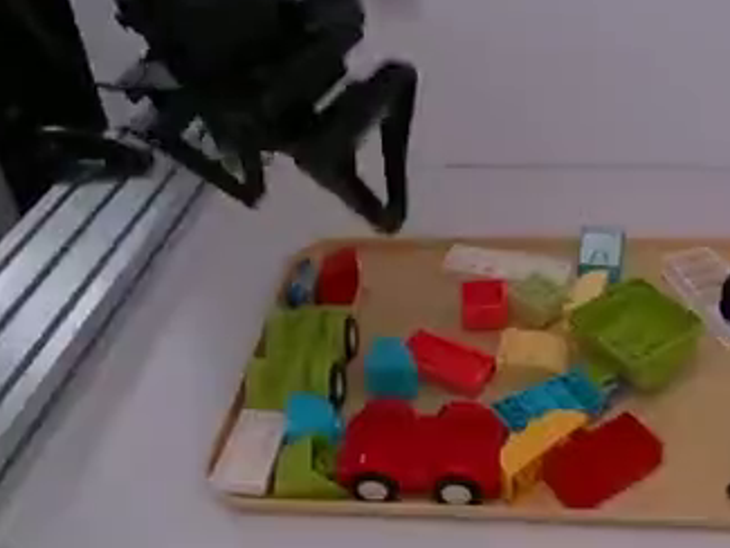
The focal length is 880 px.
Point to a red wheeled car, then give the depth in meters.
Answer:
(423, 450), 0.504 meters

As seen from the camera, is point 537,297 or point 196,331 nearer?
point 537,297

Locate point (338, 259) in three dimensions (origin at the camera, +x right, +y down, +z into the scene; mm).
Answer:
(-19, -11, 678)

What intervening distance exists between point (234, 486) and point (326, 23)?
279 millimetres

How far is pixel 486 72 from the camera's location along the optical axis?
0.759m

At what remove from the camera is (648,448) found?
49.0cm

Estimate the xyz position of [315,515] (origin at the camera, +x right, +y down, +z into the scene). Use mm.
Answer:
(-28, 140, 516)

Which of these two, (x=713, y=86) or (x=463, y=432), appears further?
(x=713, y=86)

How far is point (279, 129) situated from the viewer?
0.364 meters

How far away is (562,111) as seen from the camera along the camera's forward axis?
0.764 meters

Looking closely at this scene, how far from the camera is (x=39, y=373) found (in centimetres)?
59.6

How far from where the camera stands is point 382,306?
0.659 meters

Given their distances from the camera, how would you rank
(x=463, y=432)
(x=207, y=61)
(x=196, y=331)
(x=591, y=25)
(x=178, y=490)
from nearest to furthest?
1. (x=207, y=61)
2. (x=463, y=432)
3. (x=178, y=490)
4. (x=196, y=331)
5. (x=591, y=25)

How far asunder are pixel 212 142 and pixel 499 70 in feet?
1.235

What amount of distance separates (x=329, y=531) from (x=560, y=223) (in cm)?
34.1

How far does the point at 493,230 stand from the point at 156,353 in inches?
11.11

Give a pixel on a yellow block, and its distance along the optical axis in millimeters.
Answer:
(533, 358), 572 millimeters

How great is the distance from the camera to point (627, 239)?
2.266 feet

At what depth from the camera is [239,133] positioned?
14.70 inches
